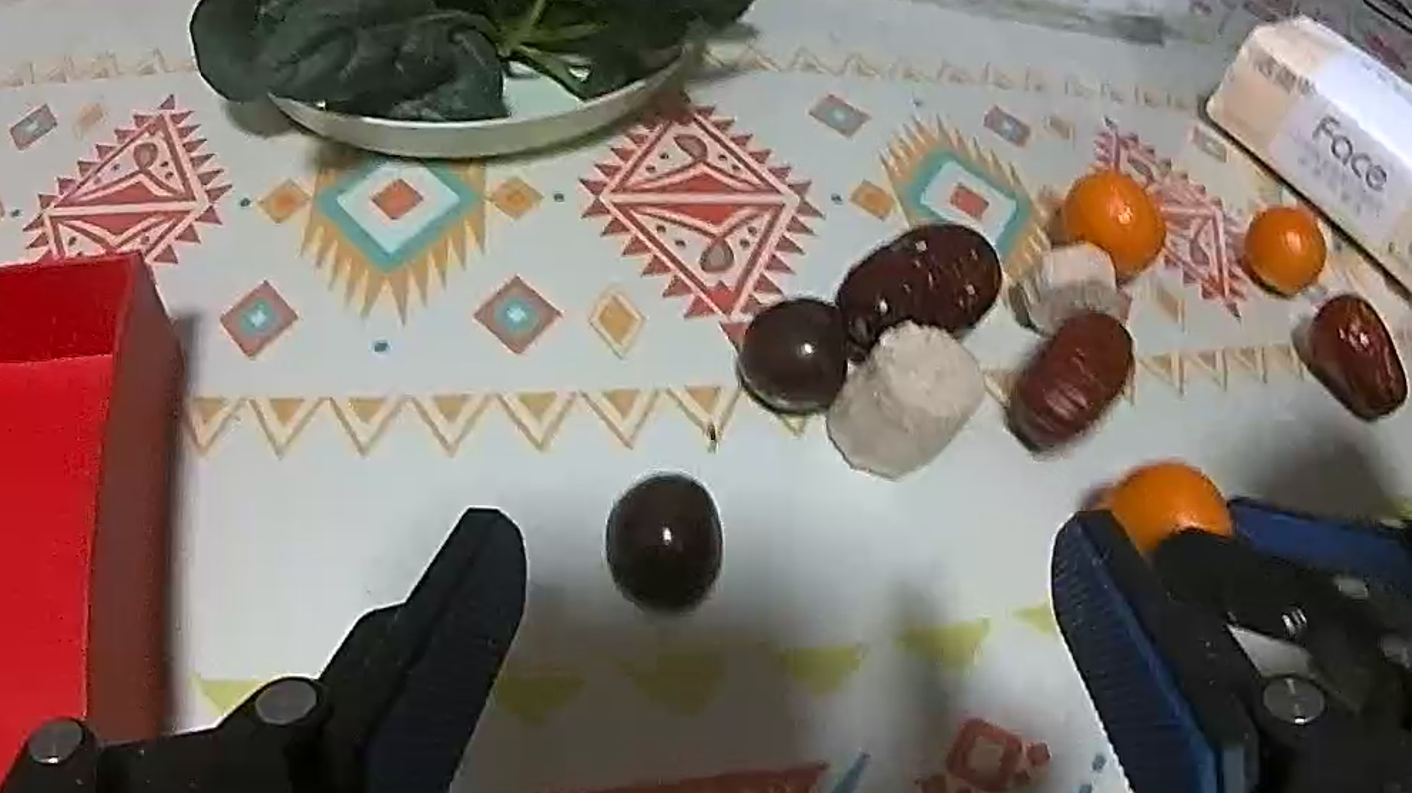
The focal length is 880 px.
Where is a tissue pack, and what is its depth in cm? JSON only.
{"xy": [1348, 153], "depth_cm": 32.7}
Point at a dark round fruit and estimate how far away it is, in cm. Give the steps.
Position in the image: (661, 538)
Edges: (606, 539), (723, 545)
Span in pixels = sqrt((723 - 606)^2 + (545 - 539)^2) = 117 px
True span: about 2.3 cm
Distance from the camera = focal length * true span / span in pixels = 880 * 2.3 / 117 = 17.3 cm
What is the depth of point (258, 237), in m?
0.215
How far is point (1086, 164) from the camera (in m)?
0.329
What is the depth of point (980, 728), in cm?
17.2
